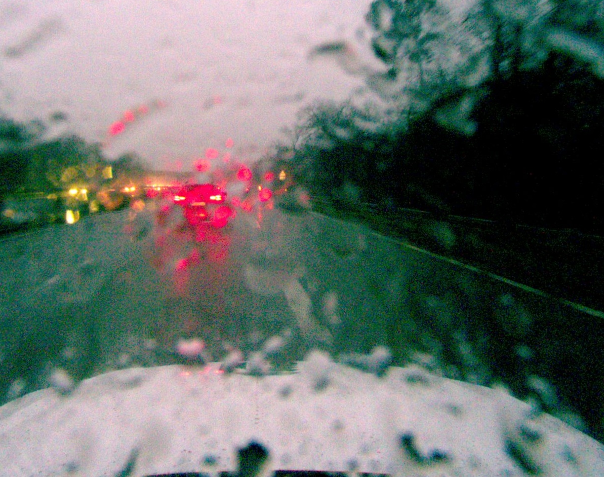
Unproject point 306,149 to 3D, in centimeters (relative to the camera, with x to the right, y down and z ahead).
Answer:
(26, -927, 4995)

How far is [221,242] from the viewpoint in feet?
52.5

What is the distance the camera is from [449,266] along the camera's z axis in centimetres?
962

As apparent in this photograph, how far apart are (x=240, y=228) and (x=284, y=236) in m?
34.5

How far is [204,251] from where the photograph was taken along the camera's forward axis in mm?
15889

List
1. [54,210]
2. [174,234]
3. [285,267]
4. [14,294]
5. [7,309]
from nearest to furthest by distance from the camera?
[7,309]
[14,294]
[285,267]
[174,234]
[54,210]

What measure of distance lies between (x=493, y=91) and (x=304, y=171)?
89.1ft

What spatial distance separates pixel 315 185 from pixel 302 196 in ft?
5.72

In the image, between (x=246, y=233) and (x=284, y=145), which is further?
(x=284, y=145)

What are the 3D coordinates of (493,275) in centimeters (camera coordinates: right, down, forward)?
(307, 56, 838)

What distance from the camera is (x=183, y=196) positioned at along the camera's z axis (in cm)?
1559

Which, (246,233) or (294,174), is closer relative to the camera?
(246,233)

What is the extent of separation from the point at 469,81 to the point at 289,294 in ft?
73.1

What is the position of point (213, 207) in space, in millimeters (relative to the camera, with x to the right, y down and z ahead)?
(-3045, -1039, 15818)

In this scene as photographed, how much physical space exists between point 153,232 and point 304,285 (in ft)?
31.0

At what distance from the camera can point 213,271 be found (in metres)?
8.57

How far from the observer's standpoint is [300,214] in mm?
50637

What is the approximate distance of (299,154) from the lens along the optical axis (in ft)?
164

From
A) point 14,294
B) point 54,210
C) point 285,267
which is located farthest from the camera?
point 54,210

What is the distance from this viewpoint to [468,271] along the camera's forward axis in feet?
29.6

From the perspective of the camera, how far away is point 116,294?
668 centimetres

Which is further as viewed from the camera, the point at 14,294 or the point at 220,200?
the point at 220,200

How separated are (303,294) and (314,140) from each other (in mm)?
44269
